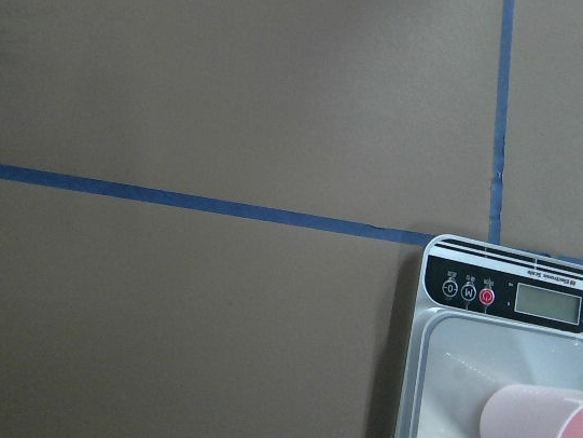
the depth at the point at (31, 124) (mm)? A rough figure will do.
344 mm.
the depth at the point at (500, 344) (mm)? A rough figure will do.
356 mm.
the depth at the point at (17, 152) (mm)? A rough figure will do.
340 mm.
